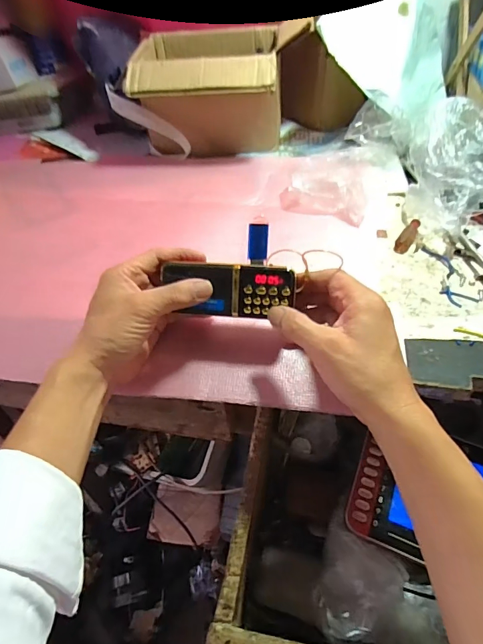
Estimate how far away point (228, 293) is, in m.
0.35
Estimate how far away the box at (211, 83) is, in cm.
63.6
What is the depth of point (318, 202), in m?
0.50
